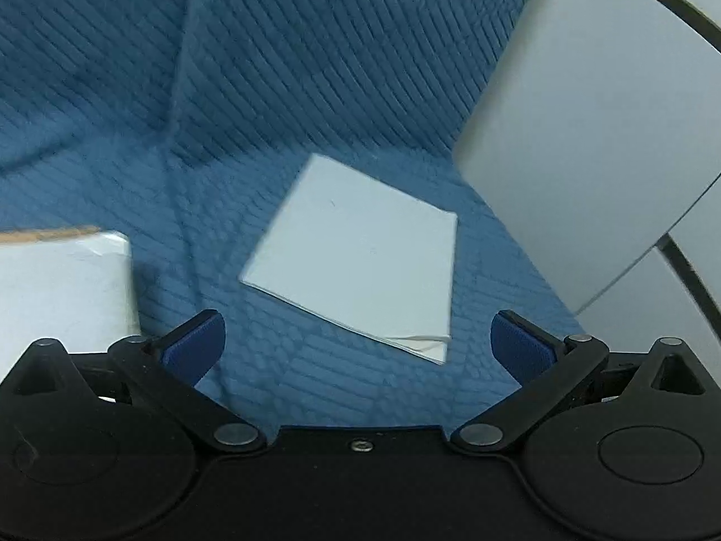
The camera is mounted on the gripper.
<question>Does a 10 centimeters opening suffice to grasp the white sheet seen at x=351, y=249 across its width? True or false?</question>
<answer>False</answer>
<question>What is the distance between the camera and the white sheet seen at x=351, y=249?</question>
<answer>Around 36.6 centimeters.</answer>
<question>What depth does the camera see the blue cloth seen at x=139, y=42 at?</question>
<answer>It's about 30.1 centimeters away.</answer>
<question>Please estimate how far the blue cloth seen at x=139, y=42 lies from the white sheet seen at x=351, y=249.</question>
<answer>Looks like 26.2 centimeters.</answer>
